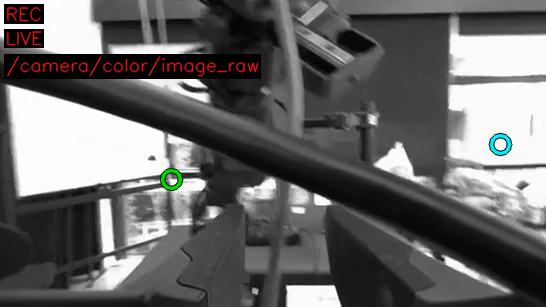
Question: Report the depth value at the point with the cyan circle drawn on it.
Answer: Close to 3.37 m.

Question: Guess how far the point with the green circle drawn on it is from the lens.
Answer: About 3.09 m.

